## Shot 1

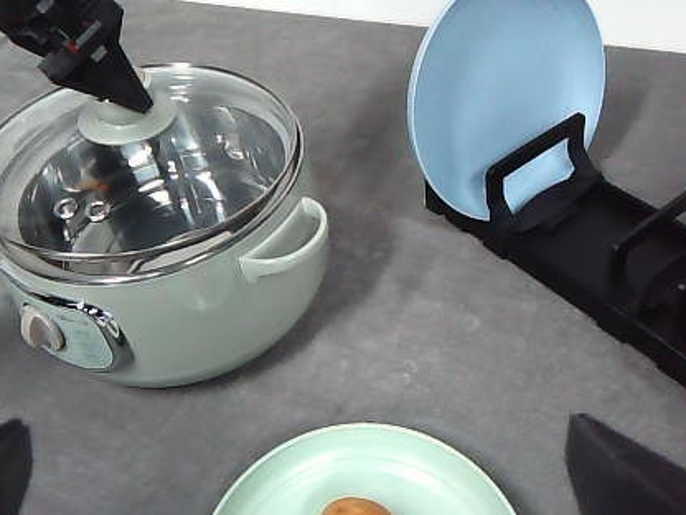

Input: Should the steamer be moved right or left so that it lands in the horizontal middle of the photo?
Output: right
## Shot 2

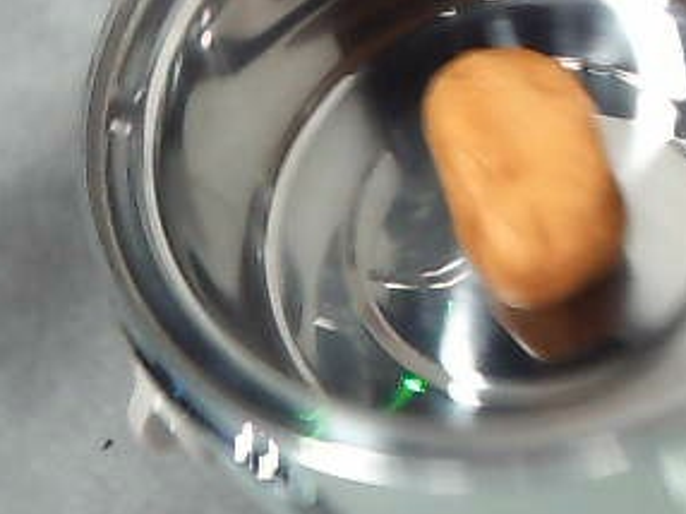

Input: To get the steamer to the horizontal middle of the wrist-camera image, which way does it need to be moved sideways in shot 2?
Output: left
